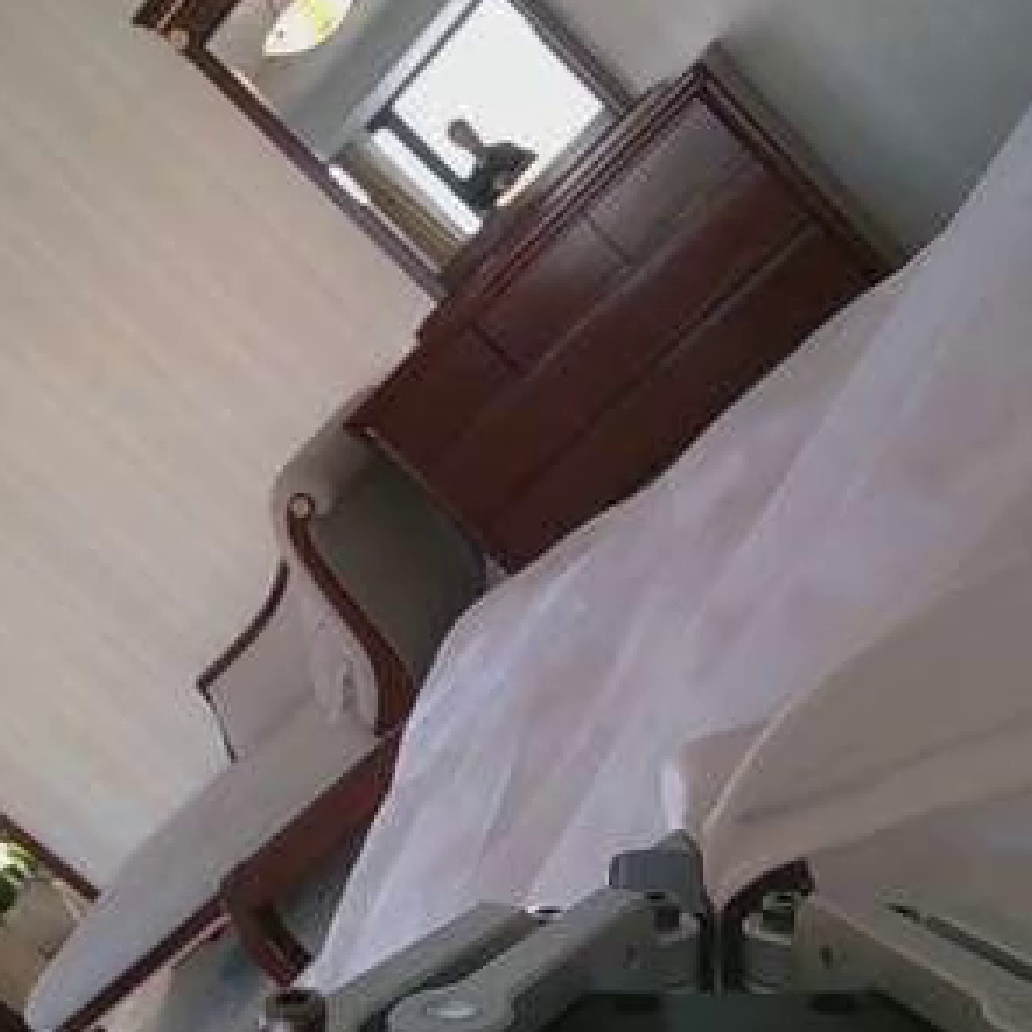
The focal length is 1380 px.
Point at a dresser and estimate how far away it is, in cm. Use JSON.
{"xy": [676, 260], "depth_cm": 286.0}
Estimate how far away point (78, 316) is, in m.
3.533
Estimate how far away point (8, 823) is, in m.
4.254
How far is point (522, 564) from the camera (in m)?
3.148
